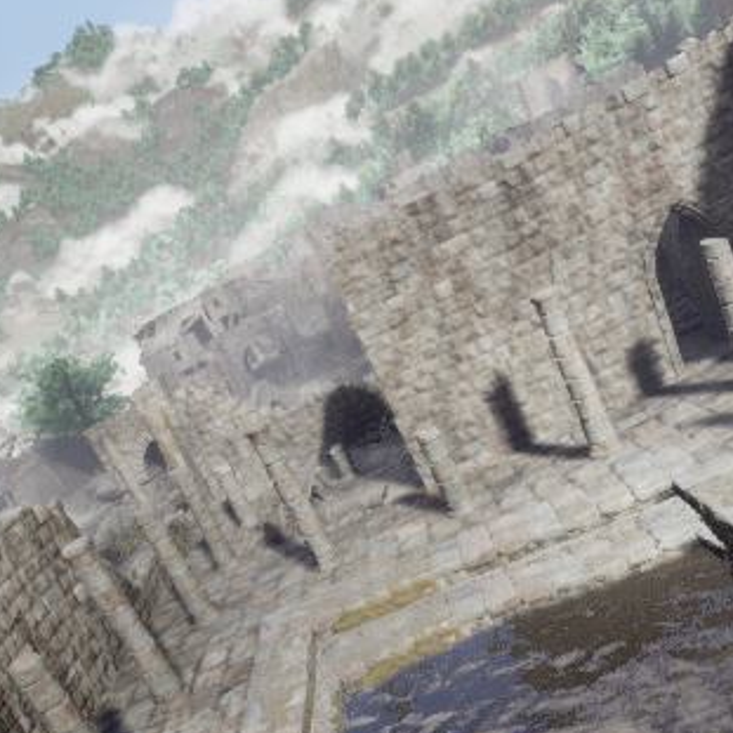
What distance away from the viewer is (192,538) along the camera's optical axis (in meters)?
26.1

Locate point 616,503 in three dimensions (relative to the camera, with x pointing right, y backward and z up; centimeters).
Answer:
(466, -1416, -264)

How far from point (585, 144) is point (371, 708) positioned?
13.8m

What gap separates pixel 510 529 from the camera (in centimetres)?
1487

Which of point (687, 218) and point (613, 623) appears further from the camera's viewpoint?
point (687, 218)

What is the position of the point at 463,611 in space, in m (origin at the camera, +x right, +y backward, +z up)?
(1.82, -13.71, -4.65)

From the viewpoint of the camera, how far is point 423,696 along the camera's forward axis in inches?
462

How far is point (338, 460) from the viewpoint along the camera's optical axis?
24785 mm

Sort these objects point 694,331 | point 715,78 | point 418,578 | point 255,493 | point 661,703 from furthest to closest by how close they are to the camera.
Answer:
point 255,493 → point 694,331 → point 715,78 → point 418,578 → point 661,703

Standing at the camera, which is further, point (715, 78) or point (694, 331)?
point (694, 331)

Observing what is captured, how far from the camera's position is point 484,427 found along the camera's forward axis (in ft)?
66.4

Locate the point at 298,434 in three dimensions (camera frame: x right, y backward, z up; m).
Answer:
(-2.77, -30.13, -2.90)

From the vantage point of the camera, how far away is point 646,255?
1946cm

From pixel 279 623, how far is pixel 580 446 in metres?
8.49

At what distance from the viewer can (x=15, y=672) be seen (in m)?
10.7

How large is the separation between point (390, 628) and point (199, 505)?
8.78m

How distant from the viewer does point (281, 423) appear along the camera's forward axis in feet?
98.6

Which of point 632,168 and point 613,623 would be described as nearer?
point 613,623

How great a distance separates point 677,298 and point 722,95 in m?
8.79

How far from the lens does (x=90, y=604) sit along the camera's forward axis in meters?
18.0

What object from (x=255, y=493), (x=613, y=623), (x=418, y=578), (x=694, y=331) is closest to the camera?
(x=613, y=623)

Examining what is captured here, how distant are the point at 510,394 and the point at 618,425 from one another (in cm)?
279

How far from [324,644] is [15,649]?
646 cm
